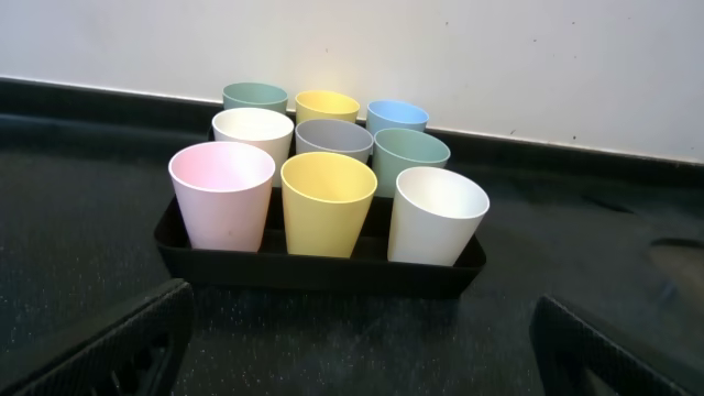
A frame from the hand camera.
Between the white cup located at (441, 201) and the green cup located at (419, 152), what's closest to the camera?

The white cup

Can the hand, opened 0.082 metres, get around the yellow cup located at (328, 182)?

Yes

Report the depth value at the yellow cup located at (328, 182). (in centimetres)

30.3 centimetres

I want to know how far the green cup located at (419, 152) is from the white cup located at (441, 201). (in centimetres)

9.0 centimetres

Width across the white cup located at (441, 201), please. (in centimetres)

6.3 centimetres

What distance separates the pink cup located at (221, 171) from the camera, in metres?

0.293 metres

